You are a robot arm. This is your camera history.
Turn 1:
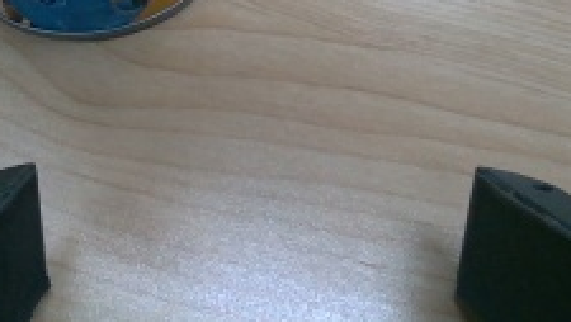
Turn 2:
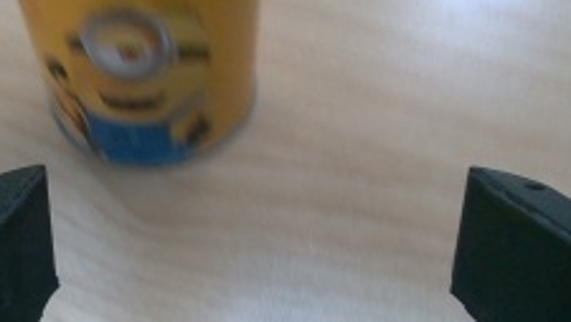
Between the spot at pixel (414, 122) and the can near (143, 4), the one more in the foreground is the can near (143, 4).
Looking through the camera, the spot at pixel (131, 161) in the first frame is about 11 cm away.
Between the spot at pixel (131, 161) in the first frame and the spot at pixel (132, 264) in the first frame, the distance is 2 cm.
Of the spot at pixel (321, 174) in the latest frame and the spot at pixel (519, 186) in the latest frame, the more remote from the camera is the spot at pixel (321, 174) in the latest frame.
